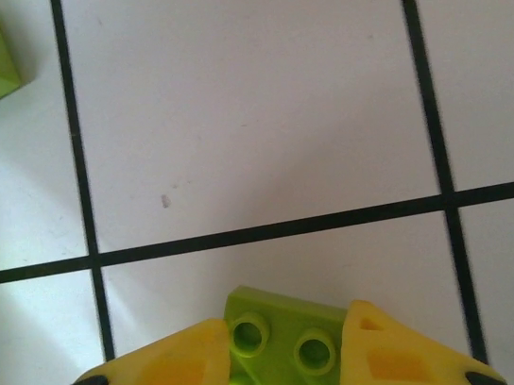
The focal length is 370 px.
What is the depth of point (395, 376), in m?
0.071
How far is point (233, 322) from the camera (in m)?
0.084
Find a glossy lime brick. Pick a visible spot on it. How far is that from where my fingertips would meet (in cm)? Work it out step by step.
Where the fingertips would meet: at (281, 335), depth: about 9.3 cm
Glossy lime brick: at (286, 340), depth: about 8.7 cm
Forward = object depth - fingertip depth = 8.7 - 9.3 = -0.6 cm
Right of the fingertips: about 0.1 cm
Down from the fingertips: about -0.1 cm
Distance = sqrt(forward^2 + right^2 + down^2) = sqrt((-0.6)^2 + 0.1^2 + (-0.1)^2) = 0.6 cm
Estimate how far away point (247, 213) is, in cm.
10.2
